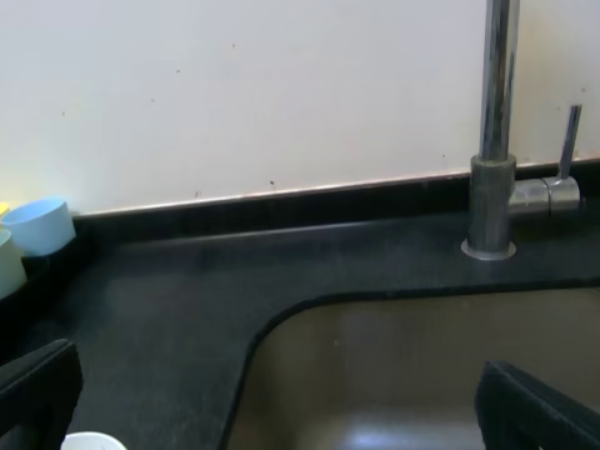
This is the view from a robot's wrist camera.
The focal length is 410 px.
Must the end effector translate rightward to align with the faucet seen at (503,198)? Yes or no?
Yes.
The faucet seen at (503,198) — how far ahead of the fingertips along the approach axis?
26.7 cm.
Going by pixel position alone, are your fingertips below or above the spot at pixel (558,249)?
Below.
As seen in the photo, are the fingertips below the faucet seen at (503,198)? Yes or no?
Yes.
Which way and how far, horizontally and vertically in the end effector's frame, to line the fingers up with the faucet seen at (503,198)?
Right: 19.7 cm, down: 7.6 cm.
